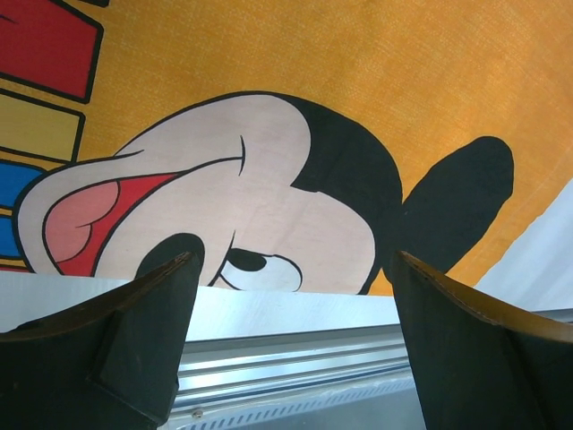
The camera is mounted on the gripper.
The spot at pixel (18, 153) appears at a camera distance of 0.156 m.
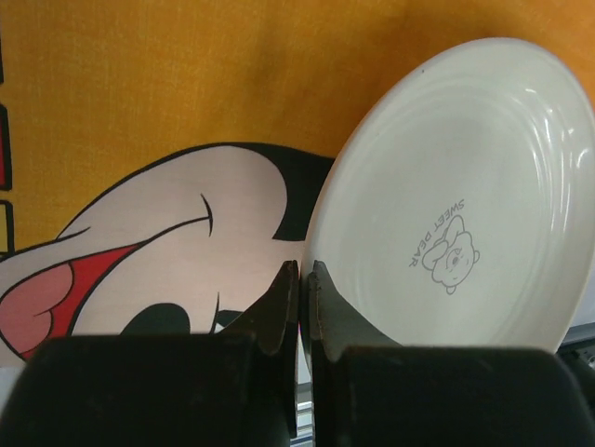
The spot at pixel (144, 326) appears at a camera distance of 0.206 m.
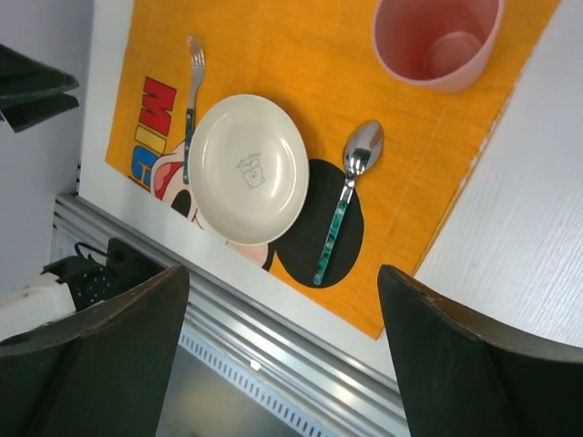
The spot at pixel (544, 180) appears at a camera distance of 0.330 m.
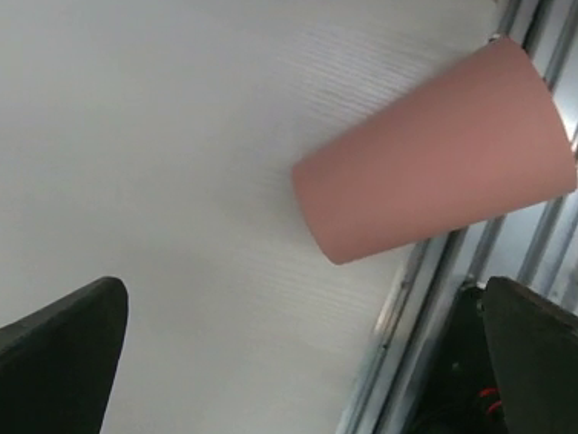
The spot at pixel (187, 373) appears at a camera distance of 0.380 m.
